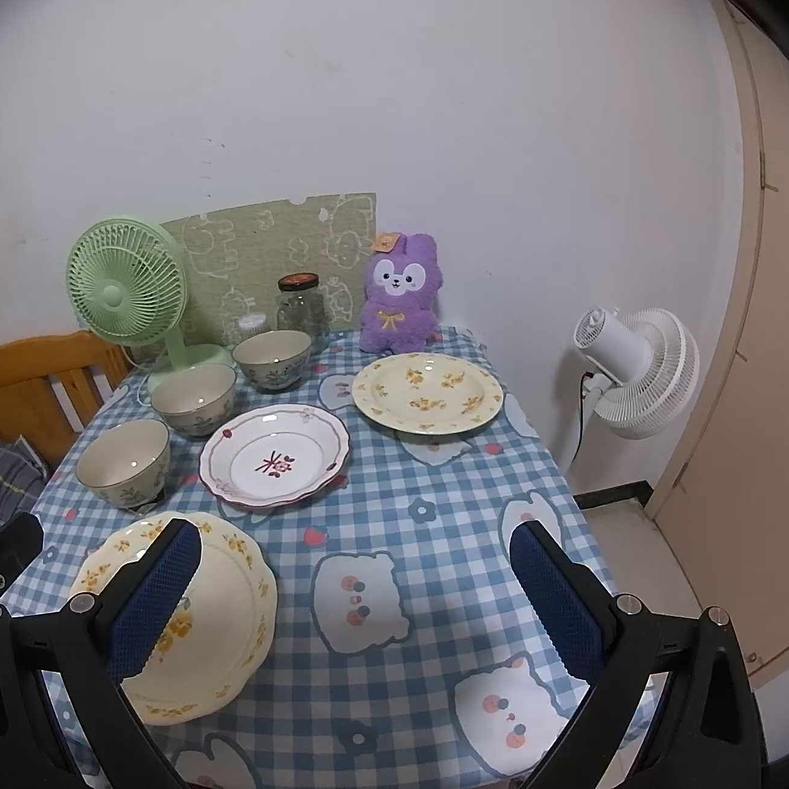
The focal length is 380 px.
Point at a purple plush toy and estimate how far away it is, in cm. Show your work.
Location: (403, 280)
Edges: (366, 290), (435, 296)
Apparent size = √((435 − 366)² + (296 − 290)²) = 69 px
Actual size ≈ 11.9 cm
Depth = focal length × actual size ÷ apparent size = 380 × 11.9 ÷ 69 = 65.5 cm
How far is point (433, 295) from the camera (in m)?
0.61
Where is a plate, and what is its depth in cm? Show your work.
Location: (413, 392)
Edges: (353, 383), (501, 404)
Apparent size = √((501 − 353)² + (404 − 383)²) = 149 px
Actual size ≈ 20.4 cm
Depth = focal length × actual size ÷ apparent size = 380 × 20.4 ÷ 149 = 52.0 cm
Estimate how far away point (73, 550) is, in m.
0.33
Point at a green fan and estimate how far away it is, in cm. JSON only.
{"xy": [126, 275], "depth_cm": 42.6}
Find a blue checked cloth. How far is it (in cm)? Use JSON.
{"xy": [321, 718], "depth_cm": 21.0}
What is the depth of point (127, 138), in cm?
46.1
